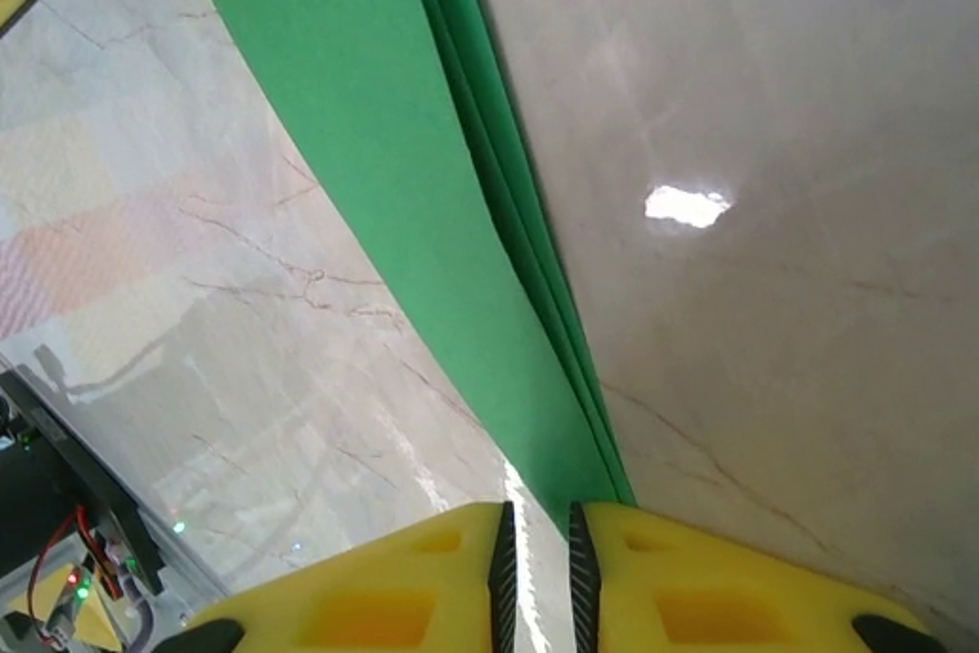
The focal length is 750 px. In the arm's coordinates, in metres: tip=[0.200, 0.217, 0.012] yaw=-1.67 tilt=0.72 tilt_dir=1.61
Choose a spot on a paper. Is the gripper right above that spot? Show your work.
Paper: at (370, 124)
Spot straight below the gripper: (561, 522)
Offset right in the picture: about -0.027 m
Offset up in the picture: about 0.048 m
Picture right, in the arm's axes = (cos(yaw), sin(yaw)) = (cos(-1.67), sin(-1.67)) = (-0.099, -0.995)
Picture up, in the arm's axes = (-sin(yaw), cos(yaw)) = (0.995, -0.099)
Move = offset right * picture right + offset up * picture up = -0.027 * (-0.099, -0.995) + 0.048 * (0.995, -0.099) = (0.050, 0.022) m
Goal = tip + move = (0.200, 0.217) + (0.050, 0.022) = (0.250, 0.239) m
Distance to move = sqrt(0.050^2 + 0.022^2) = 0.055 m
Lined up (within 0.02 m)? 0.055 >= 0.02, so no
